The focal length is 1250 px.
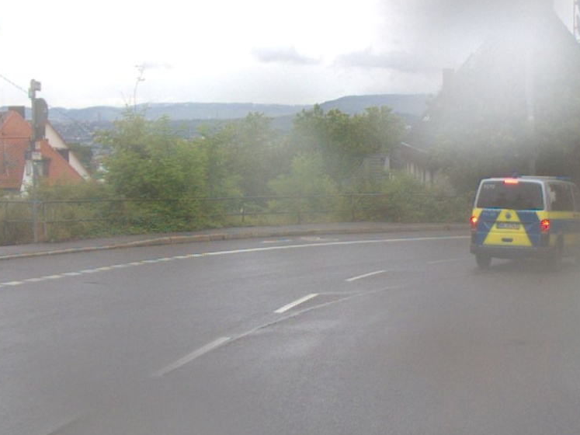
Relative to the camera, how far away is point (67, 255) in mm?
26724

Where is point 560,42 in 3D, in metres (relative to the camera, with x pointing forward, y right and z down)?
(48.68, 10.63, -6.57)

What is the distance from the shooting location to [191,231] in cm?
3310

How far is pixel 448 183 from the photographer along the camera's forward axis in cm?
5238

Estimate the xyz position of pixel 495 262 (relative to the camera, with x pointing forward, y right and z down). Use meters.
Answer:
(26.77, 4.42, 0.93)

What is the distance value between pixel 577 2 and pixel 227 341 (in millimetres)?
43780

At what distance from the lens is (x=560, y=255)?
26.7 meters

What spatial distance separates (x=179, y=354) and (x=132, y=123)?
22852mm

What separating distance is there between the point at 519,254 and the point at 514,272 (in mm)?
863

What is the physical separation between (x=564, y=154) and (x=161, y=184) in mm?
19369

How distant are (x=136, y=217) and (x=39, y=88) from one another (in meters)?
4.40

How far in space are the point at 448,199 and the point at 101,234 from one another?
16.7m

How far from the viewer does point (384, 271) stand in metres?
26.3

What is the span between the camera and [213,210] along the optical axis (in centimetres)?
3549

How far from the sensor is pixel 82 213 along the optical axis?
3157 centimetres

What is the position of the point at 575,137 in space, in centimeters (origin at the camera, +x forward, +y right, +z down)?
(4662, 1075, -287)

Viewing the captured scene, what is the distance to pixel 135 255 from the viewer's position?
28046 millimetres

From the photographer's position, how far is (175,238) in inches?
1247
